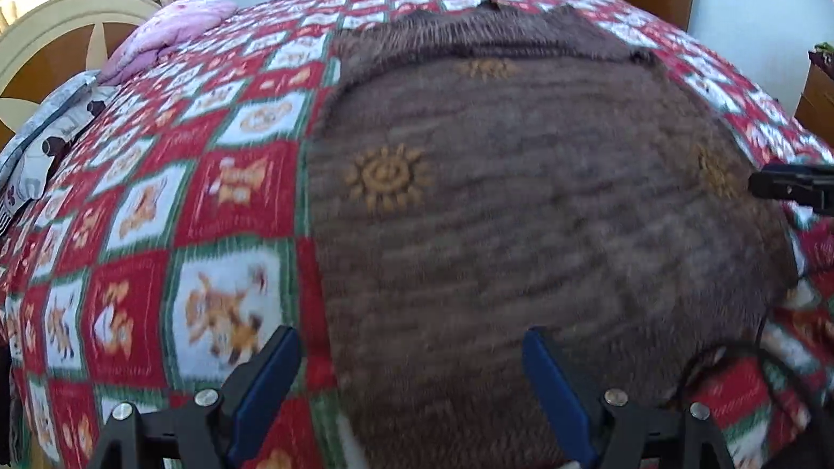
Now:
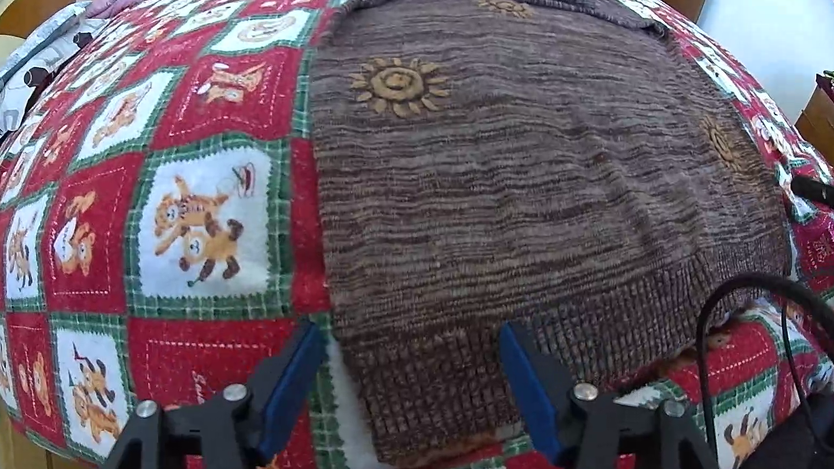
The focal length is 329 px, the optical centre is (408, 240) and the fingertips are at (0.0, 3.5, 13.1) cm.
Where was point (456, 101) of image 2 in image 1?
[439, 188]
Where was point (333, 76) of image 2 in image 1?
[328, 172]
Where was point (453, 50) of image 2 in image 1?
[437, 130]
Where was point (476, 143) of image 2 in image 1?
[458, 229]
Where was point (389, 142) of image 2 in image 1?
[380, 236]
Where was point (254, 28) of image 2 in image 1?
[255, 115]
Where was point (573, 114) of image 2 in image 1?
[552, 182]
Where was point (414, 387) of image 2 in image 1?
[409, 449]
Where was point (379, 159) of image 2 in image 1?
[372, 254]
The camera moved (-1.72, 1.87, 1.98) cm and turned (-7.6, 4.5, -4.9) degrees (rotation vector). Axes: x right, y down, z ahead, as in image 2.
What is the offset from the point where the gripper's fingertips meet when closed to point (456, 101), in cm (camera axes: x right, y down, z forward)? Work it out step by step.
Same point in image 1: (439, 188)
Lens distortion: too large to triangulate
Depth: about 15.1 cm
Right of the camera: about 2.4 cm
Down from the camera: about -6.9 cm
Offset = (right, down, depth) - fingertips = (2.4, -6.9, 15.1) - (0.0, 3.5, 13.1) = (2.4, -10.4, 2.0) cm
Between the fingers? no
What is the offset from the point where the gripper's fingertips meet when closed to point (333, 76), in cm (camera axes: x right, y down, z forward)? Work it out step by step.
Same point in image 1: (328, 172)
Lens distortion: too large to triangulate
Depth: about 15.9 cm
Right of the camera: about -4.0 cm
Down from the camera: about -8.9 cm
Offset = (right, down, depth) - fingertips = (-4.0, -8.9, 15.9) - (0.0, 3.5, 13.1) = (-4.0, -12.4, 2.8) cm
Between the fingers? no
